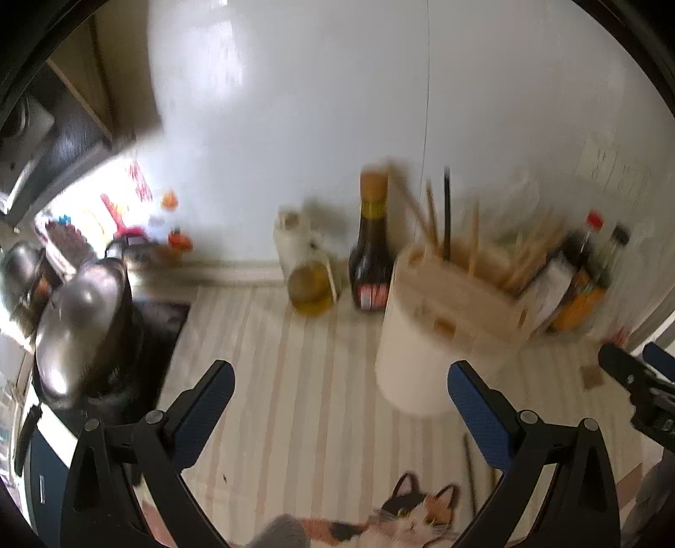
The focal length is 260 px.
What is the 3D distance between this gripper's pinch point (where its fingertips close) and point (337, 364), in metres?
0.269

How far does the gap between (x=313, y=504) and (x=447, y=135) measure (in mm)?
507

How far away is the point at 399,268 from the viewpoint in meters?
0.236

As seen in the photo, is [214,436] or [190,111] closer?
[190,111]

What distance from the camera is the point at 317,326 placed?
43.1 centimetres

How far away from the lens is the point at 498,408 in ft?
0.222

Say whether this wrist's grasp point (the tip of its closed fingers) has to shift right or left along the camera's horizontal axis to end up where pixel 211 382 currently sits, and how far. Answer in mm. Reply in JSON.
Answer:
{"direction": "left", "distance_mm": 48}

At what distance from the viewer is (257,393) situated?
1.185 ft

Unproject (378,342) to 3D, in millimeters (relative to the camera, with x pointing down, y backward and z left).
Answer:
(89, -404, -61)

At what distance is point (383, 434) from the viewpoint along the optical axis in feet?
1.026

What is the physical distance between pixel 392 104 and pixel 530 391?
46.7 cm

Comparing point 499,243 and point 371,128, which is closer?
point 371,128

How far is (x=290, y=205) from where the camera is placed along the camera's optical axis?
1.225 ft

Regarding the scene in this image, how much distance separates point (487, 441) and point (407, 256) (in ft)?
0.642

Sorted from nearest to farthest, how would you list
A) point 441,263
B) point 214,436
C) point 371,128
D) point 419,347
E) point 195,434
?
point 195,434, point 419,347, point 441,263, point 371,128, point 214,436

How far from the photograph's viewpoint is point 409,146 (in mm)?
285

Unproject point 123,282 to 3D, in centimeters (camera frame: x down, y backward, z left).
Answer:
(-0.7, -34.3, 38.5)

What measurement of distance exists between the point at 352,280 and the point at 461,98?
29.9 centimetres

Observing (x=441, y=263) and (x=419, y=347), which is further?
(x=441, y=263)

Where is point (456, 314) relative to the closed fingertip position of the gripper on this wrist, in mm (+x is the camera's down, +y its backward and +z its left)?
(-11, -73, -99)

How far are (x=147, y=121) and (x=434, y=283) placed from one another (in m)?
0.447

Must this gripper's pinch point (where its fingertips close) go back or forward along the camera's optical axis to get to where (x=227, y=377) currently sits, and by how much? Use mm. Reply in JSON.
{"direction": "back", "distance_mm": 35}

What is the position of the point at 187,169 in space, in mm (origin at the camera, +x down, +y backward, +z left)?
(-181, -320, 236)

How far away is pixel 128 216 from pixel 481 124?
63.5cm

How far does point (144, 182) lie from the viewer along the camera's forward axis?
0.332 metres

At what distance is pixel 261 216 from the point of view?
39.1 cm

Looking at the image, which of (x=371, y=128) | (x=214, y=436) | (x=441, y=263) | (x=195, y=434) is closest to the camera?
(x=195, y=434)
